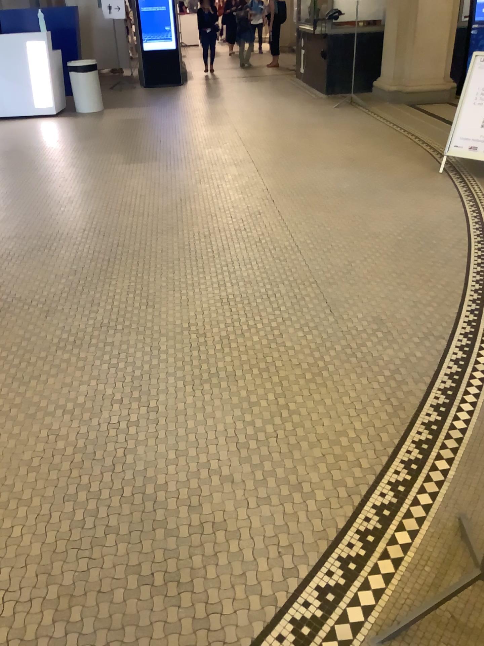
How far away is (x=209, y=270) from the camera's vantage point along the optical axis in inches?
136

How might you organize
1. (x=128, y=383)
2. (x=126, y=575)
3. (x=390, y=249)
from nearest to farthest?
(x=126, y=575), (x=128, y=383), (x=390, y=249)

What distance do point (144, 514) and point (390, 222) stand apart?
9.84 feet

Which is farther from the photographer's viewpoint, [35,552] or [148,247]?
[148,247]

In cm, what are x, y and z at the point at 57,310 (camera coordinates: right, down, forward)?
(-105, -3, 306)

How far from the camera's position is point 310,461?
2.00m

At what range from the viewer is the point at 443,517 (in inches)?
69.1

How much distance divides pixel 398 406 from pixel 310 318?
80cm

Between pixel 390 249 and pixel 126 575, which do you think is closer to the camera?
pixel 126 575

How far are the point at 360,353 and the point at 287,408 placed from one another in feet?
1.81

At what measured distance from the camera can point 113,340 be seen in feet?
9.05

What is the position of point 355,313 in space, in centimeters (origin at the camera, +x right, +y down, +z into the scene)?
(63, -2, 292)

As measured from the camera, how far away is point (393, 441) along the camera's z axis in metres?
2.07

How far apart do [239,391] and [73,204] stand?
9.82ft

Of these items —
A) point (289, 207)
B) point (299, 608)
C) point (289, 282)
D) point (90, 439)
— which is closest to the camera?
point (299, 608)

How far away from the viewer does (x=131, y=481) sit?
1.94 m

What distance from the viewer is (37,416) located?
7.46 feet

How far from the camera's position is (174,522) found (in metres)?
1.78

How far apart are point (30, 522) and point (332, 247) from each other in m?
2.59

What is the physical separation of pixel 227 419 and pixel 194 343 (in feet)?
1.97

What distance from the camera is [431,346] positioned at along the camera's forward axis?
263 centimetres

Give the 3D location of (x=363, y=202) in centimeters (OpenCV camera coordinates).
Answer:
(102, -95, 445)

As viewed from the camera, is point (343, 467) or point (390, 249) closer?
point (343, 467)
